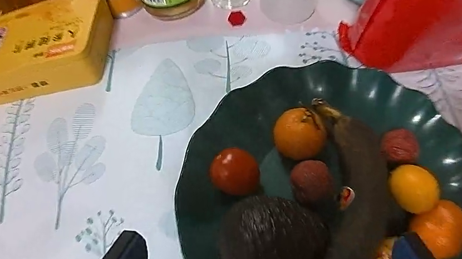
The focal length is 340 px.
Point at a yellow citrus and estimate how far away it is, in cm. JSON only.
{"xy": [413, 188], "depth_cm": 21.2}
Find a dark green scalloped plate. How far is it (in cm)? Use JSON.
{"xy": [451, 130], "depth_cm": 26.0}
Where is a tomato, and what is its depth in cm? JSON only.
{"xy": [234, 170], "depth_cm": 23.1}
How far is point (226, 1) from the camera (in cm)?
34.7
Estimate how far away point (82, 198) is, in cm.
25.0
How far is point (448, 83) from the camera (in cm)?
31.5
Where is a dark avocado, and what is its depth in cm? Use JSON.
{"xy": [273, 241], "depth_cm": 18.4}
